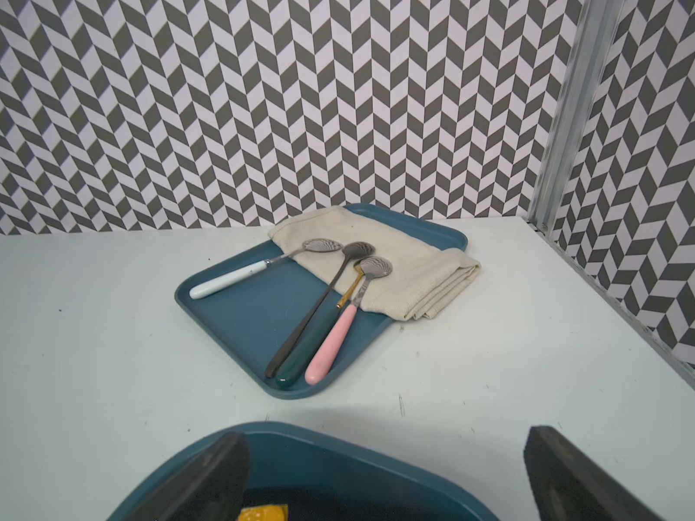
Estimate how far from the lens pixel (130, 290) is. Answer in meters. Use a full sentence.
The range from the camera to pixel (130, 290) is 0.343m.

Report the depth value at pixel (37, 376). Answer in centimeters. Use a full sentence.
Looking through the camera, pixel (37, 376) is about 25.6cm away.

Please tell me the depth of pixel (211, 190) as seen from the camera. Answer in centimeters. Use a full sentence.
Relative to the camera, pixel (211, 190) sits at a depth of 49.1cm.

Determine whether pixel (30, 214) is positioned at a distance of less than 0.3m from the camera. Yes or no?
No.

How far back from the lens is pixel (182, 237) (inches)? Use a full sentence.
The camera is separated from pixel (182, 237) by 17.7in.

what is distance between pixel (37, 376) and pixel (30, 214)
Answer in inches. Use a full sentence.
Measured point to point, pixel (37, 376) and pixel (30, 214) are 15.9in apart.

